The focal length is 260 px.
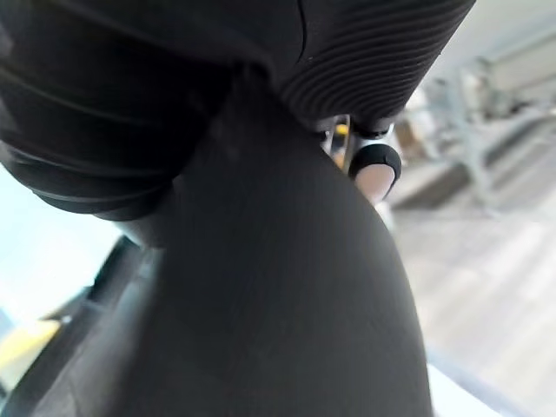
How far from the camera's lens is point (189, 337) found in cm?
4.8

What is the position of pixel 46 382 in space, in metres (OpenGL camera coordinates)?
(-0.127, -0.093, -0.146)

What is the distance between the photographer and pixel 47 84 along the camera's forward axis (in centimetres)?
3.8

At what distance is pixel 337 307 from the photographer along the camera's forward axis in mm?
53

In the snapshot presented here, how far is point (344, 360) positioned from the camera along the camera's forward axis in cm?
5.0

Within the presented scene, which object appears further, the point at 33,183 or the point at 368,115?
the point at 368,115

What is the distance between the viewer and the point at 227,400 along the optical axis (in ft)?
0.146

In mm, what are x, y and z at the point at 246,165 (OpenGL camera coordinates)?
(-5, 11, -56)

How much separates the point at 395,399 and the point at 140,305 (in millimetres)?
55

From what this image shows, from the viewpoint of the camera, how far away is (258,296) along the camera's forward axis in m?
0.051

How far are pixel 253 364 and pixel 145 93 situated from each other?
0.164 ft

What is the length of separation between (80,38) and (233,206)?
0.035 m

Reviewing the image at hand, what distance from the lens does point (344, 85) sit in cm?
6.4

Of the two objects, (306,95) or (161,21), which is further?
(306,95)

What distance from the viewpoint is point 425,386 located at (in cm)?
6.6

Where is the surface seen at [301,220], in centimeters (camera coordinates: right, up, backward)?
(0.6, 0.0, -5.4)

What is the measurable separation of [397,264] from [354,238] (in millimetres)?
24

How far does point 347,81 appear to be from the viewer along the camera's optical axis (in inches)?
2.49

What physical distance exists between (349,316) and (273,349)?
17 millimetres

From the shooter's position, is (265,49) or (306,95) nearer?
(265,49)

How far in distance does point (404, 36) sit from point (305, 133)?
31 millimetres
